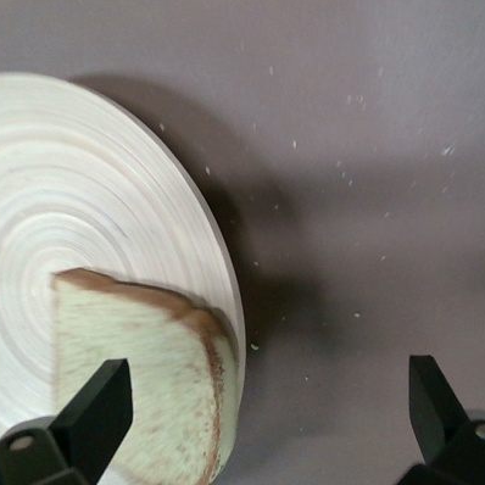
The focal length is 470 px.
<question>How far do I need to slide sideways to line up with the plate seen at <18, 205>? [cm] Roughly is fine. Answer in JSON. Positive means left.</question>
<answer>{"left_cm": 19}</answer>
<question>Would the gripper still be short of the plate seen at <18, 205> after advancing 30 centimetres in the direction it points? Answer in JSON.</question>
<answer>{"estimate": false}</answer>
